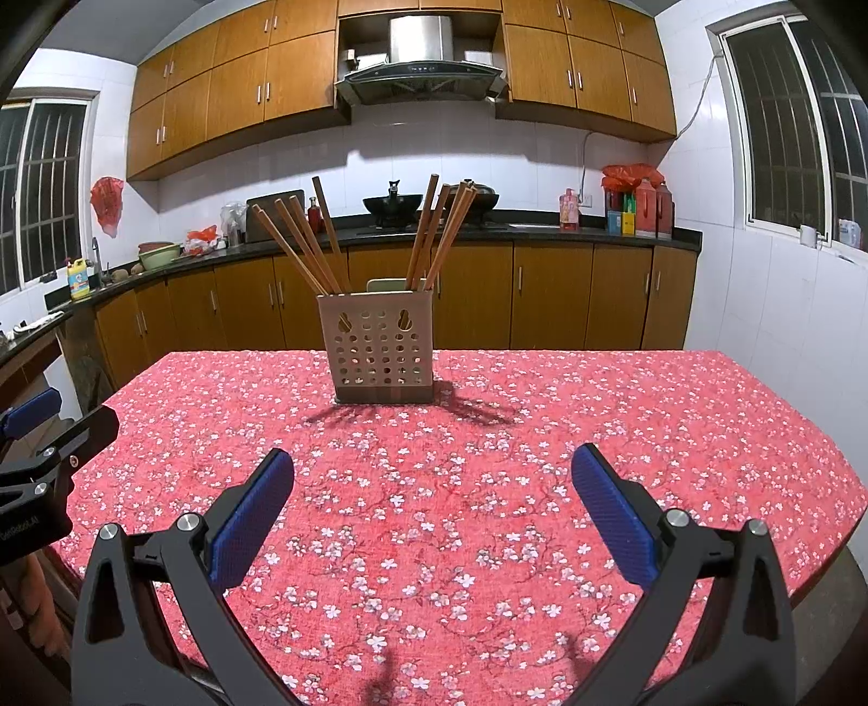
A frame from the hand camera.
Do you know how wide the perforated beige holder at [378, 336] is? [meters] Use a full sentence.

The width across the perforated beige holder at [378, 336] works out to 0.128 m.

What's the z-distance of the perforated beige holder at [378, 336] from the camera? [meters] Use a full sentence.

The camera depth at the perforated beige holder at [378, 336] is 0.385 m.

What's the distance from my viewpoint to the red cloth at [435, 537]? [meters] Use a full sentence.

The estimated depth of the red cloth at [435, 537] from the camera is 0.235 m.

